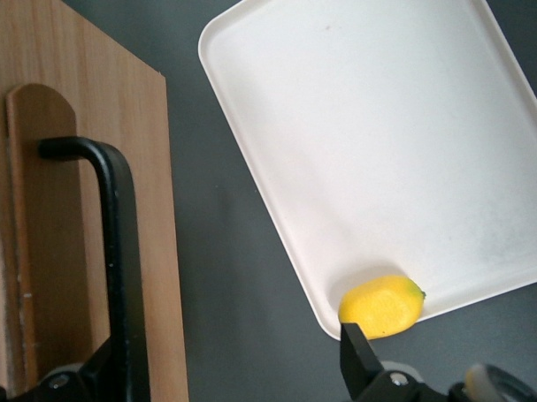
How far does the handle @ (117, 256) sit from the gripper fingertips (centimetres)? 6.7 cm.
